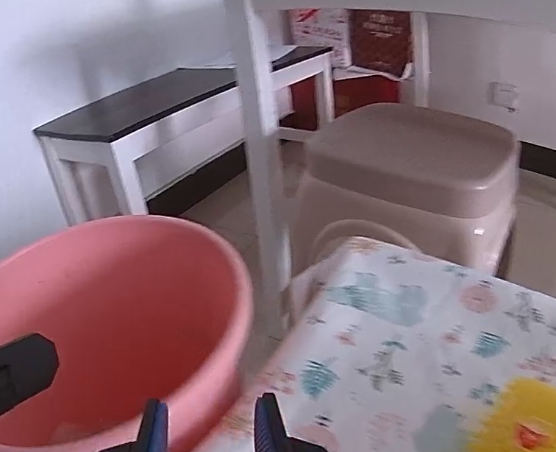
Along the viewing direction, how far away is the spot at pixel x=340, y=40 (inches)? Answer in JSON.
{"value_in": 63.0}
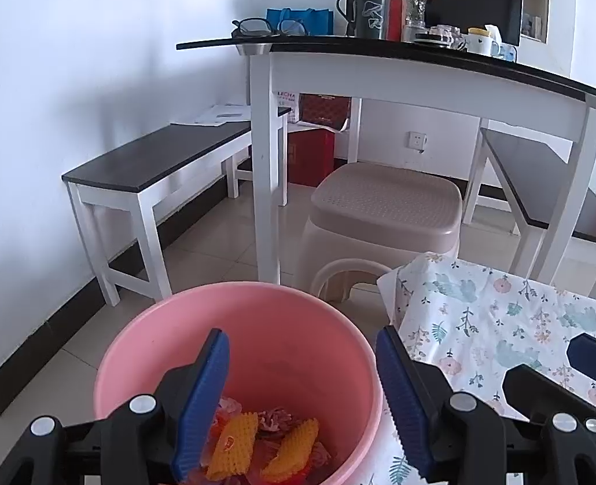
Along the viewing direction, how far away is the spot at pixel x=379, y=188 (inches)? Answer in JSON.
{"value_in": 26.0}
